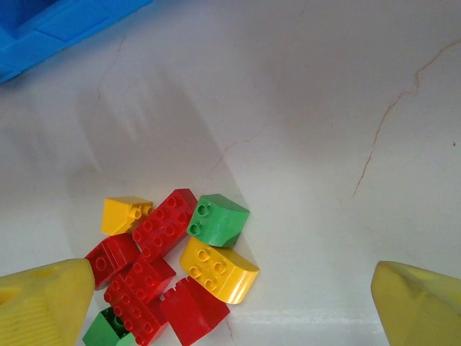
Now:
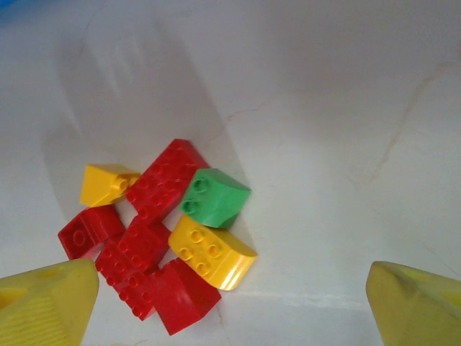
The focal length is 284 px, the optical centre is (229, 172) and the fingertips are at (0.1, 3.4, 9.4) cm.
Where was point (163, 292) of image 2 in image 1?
[176, 307]
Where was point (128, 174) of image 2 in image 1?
[141, 203]
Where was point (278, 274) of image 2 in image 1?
[279, 287]
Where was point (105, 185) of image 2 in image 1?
[122, 214]
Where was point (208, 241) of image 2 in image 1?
[214, 259]
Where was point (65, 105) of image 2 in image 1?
[86, 146]
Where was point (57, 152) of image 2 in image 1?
[80, 188]
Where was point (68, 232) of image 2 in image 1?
[91, 258]
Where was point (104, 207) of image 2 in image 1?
[122, 236]
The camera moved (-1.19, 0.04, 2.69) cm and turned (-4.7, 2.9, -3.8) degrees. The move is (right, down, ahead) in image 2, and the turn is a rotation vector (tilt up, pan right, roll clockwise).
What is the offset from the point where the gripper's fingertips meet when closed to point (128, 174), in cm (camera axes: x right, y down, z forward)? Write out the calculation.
Match in image 1: (141, 203)
Lens distortion: small
Without the rotation = (141, 203) rotated by (4.7, -2.9, 3.8) degrees = (124, 173)
Disparity in x = 124 − 128 = -4 px, too small to triangulate
Depth ≈ 22.2 cm
Right of the camera = (x − centre x) × depth / focal length = (128 − 229) × 22.2 / 284 = -7.9 cm
Down from the camera = (y − centre y) × depth / focal length = (174 − 172) × 22.2 / 284 = 0.2 cm
Offset = (right, down, depth) − fingertips = (-7.9, 0.2, 22.2) − (0.1, 3.4, 9.4) = (-8.0, -3.2, 12.8) cm
Would closing now pinch that exact spot? no
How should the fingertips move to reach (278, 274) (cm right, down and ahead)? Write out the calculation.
Match in image 1: (279, 287)
Lens distortion: small
Without the rotation = (279, 287) rotated by (4.7, -2.9, 3.8) degrees = (256, 262)
Disparity in x = 256 − 278 = -22 px
Pixels from centre = 256 − 229 = 27 px
Depth = (focal length × move right − pixels from centre × move ahead) / disparity = (284 × (-1.19) − 27 × 2.69) / (-22) = (-337.96 − 72.63) / (-22) = -410.59 / (-22) = 18.7 cm
Right of the camera = (x − centre x) × depth / focal length = (278 − 229) × 18.7 / 284 = 3.2 cm
Down from the camera = (y − centre y) × depth / focal length = (274 − 172) × 18.7 / 284 = 6.7 cm
Offset = (right, down, depth) − fingertips = (3.2, 6.7, 18.7) − (0.1, 3.4, 9.4) = (3.1, 3.3, 9.3) cm
Would closing now pinch that exact spot? no
